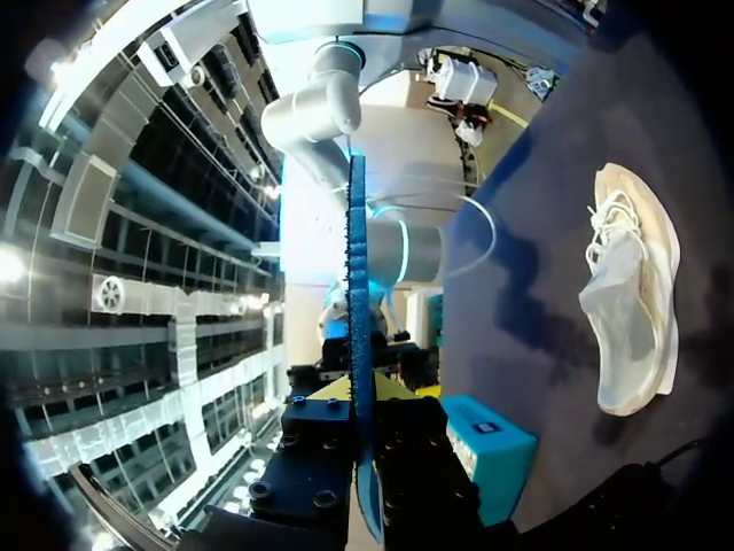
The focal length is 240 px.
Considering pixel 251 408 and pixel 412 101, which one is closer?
pixel 412 101

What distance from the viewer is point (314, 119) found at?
350mm

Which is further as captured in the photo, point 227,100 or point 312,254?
point 227,100

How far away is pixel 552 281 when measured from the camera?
347mm

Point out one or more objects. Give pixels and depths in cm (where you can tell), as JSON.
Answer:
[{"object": "insole", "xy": [357, 310], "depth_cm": 8.2}, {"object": "shoe", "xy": [631, 304]}]

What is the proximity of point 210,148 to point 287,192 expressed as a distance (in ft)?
14.83

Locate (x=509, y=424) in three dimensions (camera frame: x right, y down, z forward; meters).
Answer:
(0.317, 0.311, 0.392)

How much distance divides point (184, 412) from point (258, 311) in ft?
13.02

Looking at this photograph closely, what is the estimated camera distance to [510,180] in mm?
475

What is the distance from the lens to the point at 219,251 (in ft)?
17.40

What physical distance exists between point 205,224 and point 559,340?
5.86 metres

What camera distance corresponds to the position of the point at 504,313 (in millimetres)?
521

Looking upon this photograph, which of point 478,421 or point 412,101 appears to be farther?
point 412,101

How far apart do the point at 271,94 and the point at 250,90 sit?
64.2cm

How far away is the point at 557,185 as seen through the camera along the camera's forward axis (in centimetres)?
31.1

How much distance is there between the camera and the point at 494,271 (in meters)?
0.58

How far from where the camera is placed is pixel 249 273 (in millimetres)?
6548

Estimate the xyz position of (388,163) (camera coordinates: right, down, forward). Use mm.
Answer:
(238, -1190, 2242)
